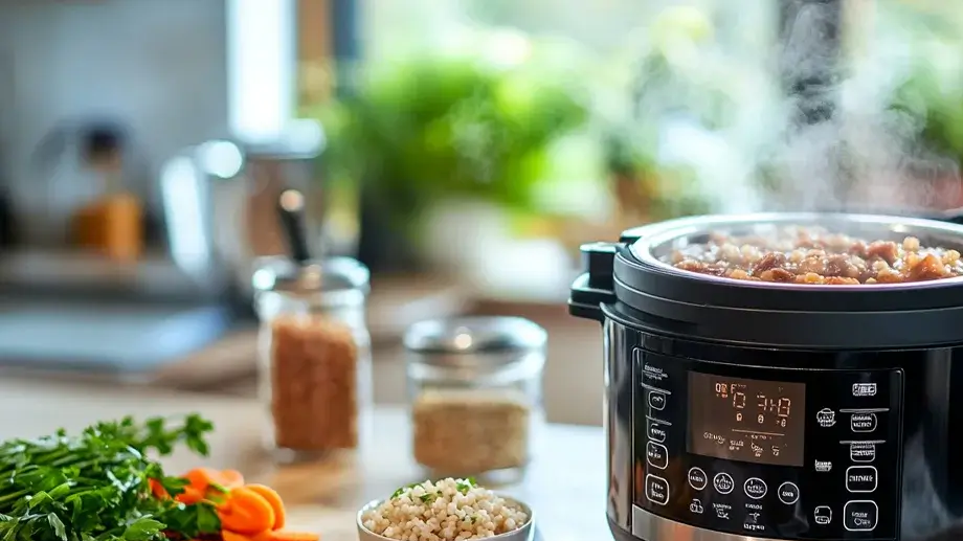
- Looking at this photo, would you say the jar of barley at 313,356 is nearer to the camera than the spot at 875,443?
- Nope.
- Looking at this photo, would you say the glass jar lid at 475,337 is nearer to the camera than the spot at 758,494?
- Nope.
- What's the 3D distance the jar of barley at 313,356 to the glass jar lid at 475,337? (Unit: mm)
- 125 mm.
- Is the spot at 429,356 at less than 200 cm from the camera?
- Yep.
